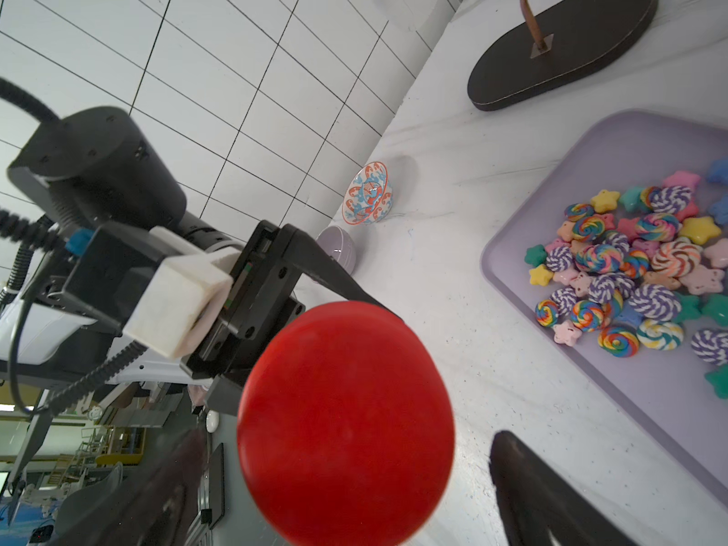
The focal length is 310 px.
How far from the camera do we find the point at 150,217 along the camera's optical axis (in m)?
0.183

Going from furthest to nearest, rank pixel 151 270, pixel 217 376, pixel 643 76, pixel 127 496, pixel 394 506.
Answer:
1. pixel 643 76
2. pixel 217 376
3. pixel 151 270
4. pixel 394 506
5. pixel 127 496

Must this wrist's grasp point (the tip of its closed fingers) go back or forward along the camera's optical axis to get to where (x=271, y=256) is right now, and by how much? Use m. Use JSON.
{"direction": "forward", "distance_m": 0.090}

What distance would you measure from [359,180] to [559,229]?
1.234 feet

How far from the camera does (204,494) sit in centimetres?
78.7

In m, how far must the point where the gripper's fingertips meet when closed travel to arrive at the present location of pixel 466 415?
0.328

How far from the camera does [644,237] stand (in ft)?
0.958

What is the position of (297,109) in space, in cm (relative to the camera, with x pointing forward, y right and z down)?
(63.3, -14.3, -32.0)

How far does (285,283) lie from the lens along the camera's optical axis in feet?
0.649

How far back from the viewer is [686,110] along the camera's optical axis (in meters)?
0.316

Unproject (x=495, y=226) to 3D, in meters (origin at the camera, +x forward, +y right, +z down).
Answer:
(0.425, 0.176, -0.058)

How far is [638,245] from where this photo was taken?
0.297 m

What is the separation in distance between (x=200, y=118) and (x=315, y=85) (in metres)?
0.235

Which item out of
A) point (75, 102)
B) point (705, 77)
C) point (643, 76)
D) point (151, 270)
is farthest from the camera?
point (75, 102)

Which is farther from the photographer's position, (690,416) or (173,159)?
(173,159)

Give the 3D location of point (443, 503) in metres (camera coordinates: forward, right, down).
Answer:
(0.364, 0.092, 0.251)

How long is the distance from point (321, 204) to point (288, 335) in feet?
2.309

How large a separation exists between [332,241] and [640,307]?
47.0 centimetres

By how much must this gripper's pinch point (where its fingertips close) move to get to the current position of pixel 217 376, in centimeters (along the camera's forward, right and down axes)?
(7.8, -8.0, 0.6)

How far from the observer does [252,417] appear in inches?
3.25

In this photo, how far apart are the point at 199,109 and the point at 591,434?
2.355ft

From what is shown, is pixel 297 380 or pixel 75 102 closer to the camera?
pixel 297 380

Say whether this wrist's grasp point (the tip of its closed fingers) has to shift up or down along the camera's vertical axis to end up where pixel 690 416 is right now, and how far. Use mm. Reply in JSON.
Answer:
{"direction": "down", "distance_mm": 53}

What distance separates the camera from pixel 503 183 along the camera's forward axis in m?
0.436

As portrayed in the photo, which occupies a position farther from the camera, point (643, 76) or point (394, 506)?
point (643, 76)

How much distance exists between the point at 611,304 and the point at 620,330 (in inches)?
0.96

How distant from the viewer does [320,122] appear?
26.22 inches
